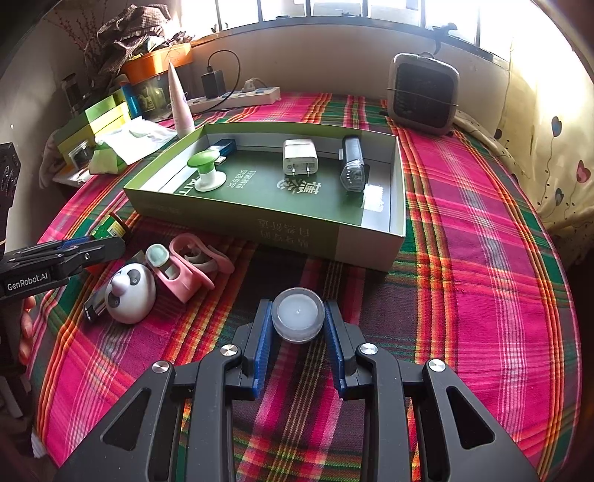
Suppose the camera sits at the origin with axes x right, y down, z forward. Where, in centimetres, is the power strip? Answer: (-6.7, -31.7, 39.4)
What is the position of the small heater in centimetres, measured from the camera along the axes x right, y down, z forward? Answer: (19.6, -25.7, 24.2)
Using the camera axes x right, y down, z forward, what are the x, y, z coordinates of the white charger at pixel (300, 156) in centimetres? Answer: (0.4, -8.5, 20.0)
